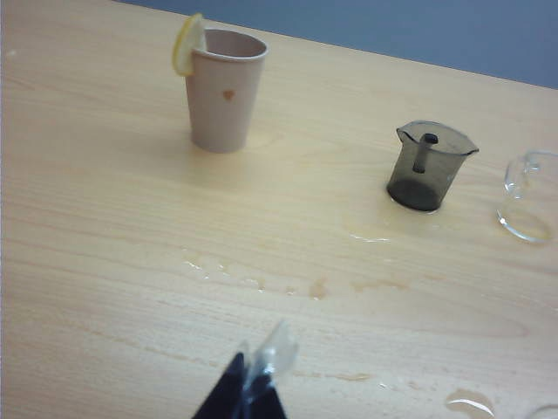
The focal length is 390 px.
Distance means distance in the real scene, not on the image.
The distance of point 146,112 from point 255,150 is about 0.128 m.
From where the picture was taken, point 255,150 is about 0.393 m away.
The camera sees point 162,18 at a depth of 0.683 m.
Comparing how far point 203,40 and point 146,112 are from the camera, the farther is point 146,112.
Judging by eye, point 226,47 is 0.371 m from the camera.
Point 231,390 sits 0.082 m from the camera.
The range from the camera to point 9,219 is 0.274 m.
